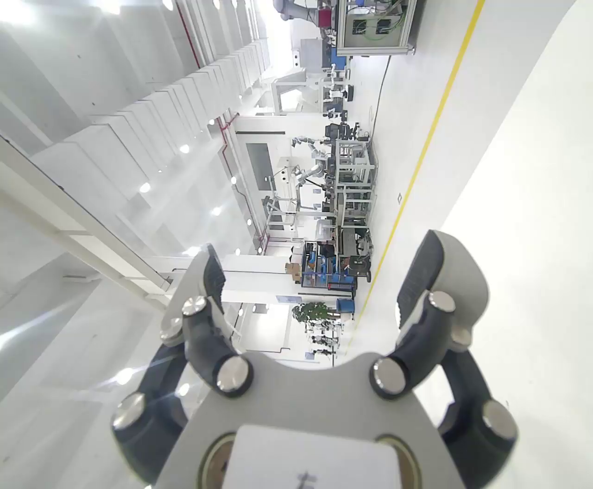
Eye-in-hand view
Which is nearer in depth, the spot at [196, 324] or the spot at [215, 90]? -> The spot at [196, 324].
Distance of the spot at [216, 359] from the lens? Report lengths in feet. -> ~0.2 feet.
Quick one: depth of the spot at [378, 223]? Report lengths in feet. -> ~12.5 feet.
how far away is the spot at [250, 313] from the camera in this shot
Report lengths in feet. -> ~25.2 feet.
How far off is the spot at [372, 54] from whoever took this picture? Report lengths in feet. -> ~8.5 feet.
Checking: how far is the spot at [196, 324] from the spot at [402, 70]? Report lengths in feet. -> ~12.1 feet.
Measure the straight-line distance from the spot at [250, 313] to the spot at [215, 90]. Report lengths in feet. -> ~22.8 feet.
